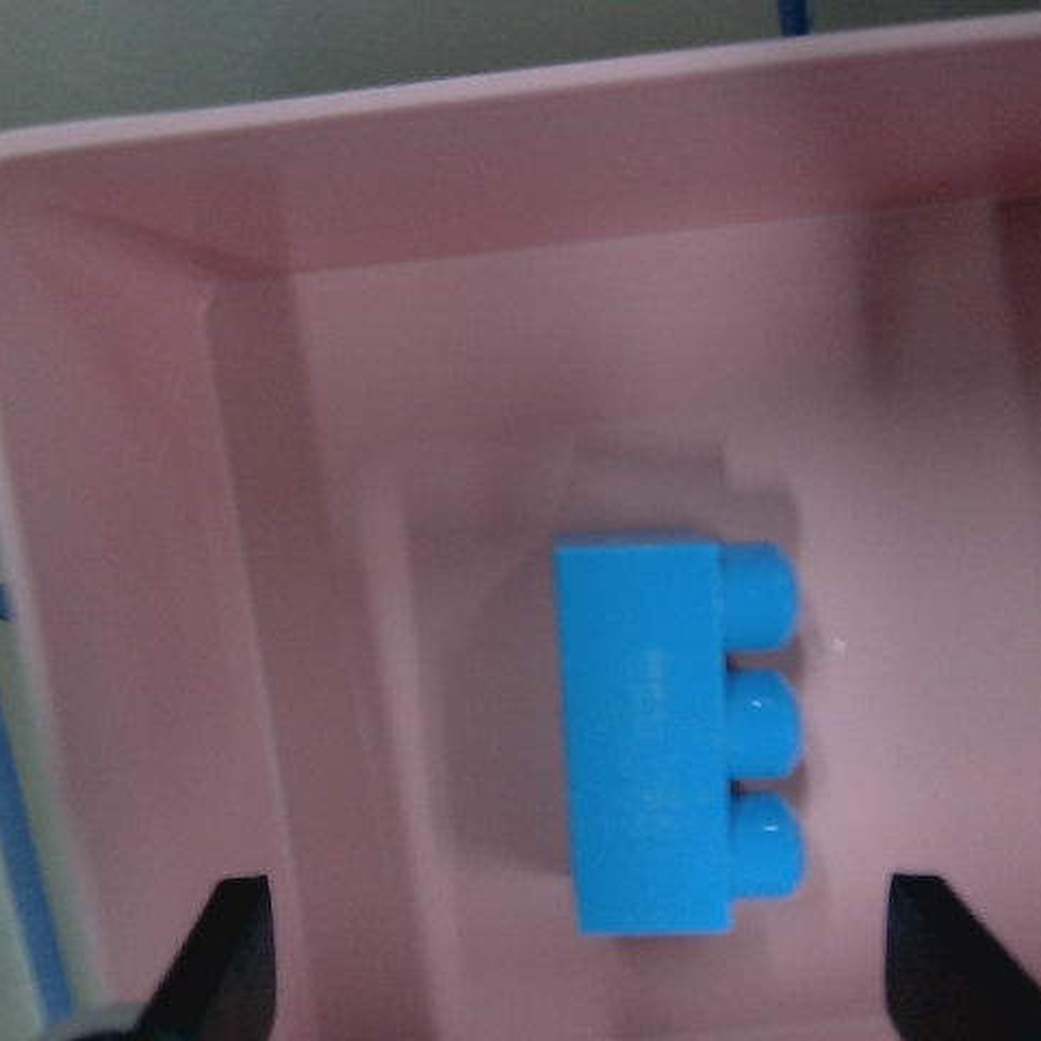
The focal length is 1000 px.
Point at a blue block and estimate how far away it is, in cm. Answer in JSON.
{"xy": [666, 727], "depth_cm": 25.2}
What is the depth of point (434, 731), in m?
0.286
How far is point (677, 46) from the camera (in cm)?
26.4
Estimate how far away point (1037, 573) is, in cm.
27.5
